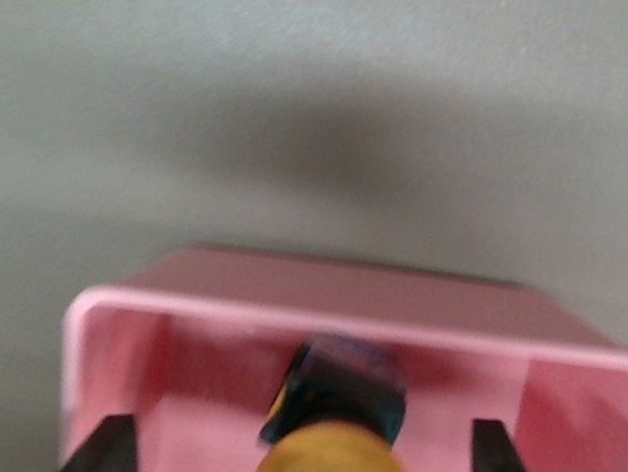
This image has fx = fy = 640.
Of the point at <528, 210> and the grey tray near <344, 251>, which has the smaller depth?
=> no grey tray in view
